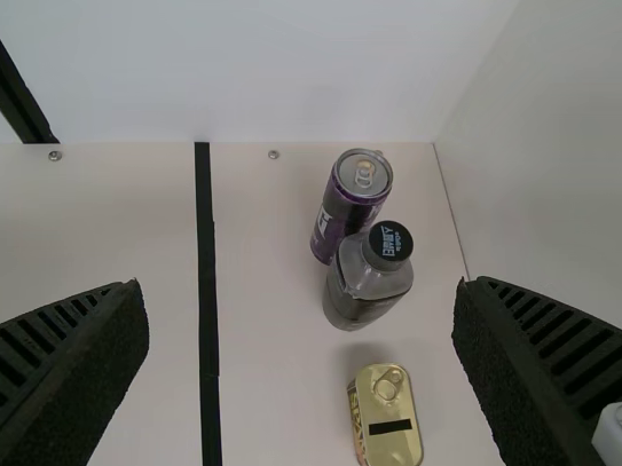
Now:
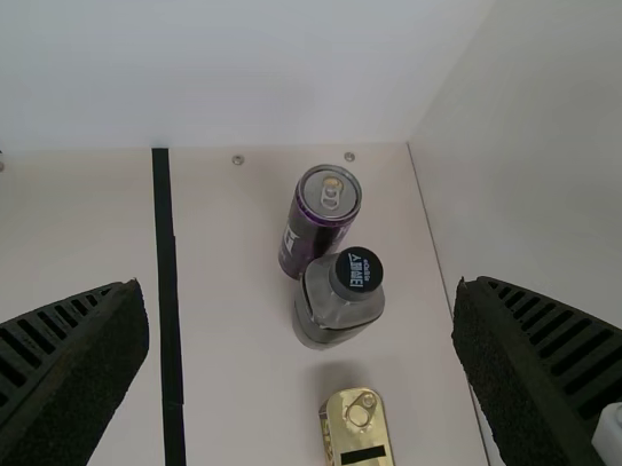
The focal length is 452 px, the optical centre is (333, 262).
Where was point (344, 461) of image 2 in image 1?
[372, 432]
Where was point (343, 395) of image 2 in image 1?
[371, 369]
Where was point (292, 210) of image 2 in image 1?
[327, 192]
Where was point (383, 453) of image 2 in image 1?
[409, 427]
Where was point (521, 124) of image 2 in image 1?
[543, 113]
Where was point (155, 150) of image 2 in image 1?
[197, 144]
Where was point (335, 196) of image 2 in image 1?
[368, 176]
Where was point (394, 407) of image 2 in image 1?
[420, 388]
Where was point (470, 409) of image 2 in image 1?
hidden
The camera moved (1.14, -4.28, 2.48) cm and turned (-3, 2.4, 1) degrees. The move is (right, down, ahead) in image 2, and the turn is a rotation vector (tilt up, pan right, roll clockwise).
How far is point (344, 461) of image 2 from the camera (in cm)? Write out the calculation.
In image 1: (372, 432)
Lens distortion: small
Corrected for the turn = (372, 432) rotated by (3, -2.4, -1) degrees = (355, 405)
Parallax in y = 405 - 461 = -56 px
Pixels from centre = 405 - 262 = 143 px
Depth = (focal length * move down - pixels from centre * move ahead) / parallax = (452 * (-4.28) - 143 * 2.48) / (-56) = (-1934.56 - 354.64) / (-56) = -2289.2 / (-56) = 40.9 cm
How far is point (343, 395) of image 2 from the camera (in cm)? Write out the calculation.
In image 1: (371, 369)
Lens distortion: small
Corrected for the turn = (371, 369) rotated by (3, -2.4, -1) degrees = (353, 344)
Parallax in y = 344 - 395 = -51 px
Pixels from centre = 344 - 262 = 82 px
Depth = (focal length * move down - pixels from centre * move ahead) / parallax = (452 * (-4.28) - 82 * 2.48) / (-51) = (-1934.56 - 203.36) / (-51) = -2137.92 / (-51) = 41.9 cm
